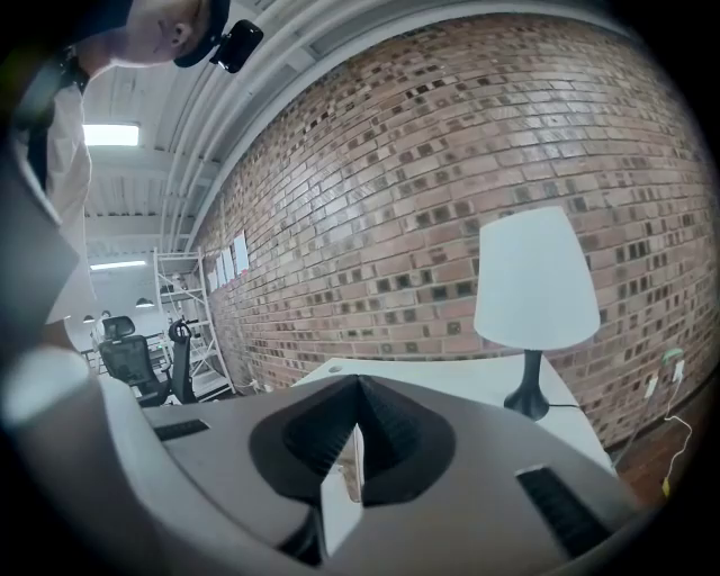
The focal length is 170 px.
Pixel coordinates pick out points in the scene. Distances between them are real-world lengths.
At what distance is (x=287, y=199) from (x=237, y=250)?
655mm

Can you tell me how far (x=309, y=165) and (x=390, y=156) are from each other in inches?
16.14

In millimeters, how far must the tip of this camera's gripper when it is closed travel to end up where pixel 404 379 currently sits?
445

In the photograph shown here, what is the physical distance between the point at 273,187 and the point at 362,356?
1.014 m

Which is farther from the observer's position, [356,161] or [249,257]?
[249,257]

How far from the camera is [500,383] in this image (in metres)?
0.310

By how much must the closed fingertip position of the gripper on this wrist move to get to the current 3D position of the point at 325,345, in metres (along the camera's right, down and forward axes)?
(-0.153, 0.230, 0.660)

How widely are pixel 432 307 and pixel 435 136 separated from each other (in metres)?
0.583

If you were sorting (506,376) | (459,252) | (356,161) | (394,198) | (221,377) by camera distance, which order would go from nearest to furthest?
(506,376) → (459,252) → (394,198) → (356,161) → (221,377)

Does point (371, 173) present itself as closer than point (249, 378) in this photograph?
Yes

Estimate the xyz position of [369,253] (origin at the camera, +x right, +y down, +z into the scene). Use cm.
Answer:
(3.7, -11.8, 60.9)

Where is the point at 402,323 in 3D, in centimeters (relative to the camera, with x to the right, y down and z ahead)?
(15.0, 13.2, 57.8)

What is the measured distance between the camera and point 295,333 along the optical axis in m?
0.866

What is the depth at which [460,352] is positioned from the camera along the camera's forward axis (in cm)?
48.6

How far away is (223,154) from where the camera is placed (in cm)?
126.0

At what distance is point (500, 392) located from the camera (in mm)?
283

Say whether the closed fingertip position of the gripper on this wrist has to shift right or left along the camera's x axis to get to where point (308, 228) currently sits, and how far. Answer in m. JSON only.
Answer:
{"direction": "left", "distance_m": 0.226}

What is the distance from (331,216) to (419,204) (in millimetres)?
356

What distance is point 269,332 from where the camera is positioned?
0.997 m

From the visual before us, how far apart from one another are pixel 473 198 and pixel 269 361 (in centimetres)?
141.9

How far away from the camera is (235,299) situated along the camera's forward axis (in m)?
1.215

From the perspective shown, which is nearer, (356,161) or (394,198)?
(394,198)

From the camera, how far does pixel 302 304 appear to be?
812 mm

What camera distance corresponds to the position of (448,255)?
18.90 inches

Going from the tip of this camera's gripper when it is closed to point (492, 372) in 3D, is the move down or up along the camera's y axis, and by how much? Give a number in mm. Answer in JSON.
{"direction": "down", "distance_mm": 182}

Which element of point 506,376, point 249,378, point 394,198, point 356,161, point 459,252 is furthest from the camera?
point 249,378

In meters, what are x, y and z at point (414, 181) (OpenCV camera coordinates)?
(0.183, -0.347, 0.496)
